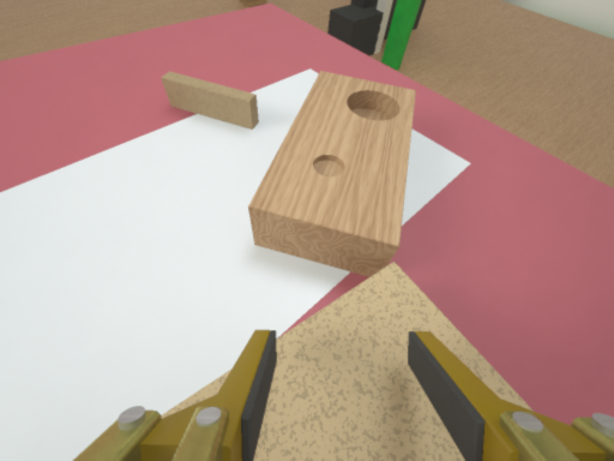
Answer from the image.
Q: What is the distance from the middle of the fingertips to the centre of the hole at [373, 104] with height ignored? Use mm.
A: 181
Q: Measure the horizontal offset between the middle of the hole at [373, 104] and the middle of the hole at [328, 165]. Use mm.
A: 79
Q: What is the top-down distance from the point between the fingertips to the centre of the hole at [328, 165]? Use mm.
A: 107
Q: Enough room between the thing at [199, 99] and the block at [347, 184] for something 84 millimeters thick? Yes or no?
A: No
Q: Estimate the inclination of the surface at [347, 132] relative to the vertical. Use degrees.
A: 90
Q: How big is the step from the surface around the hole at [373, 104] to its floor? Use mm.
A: 16
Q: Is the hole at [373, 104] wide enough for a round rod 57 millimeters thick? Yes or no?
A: No
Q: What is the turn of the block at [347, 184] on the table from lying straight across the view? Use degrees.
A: 74
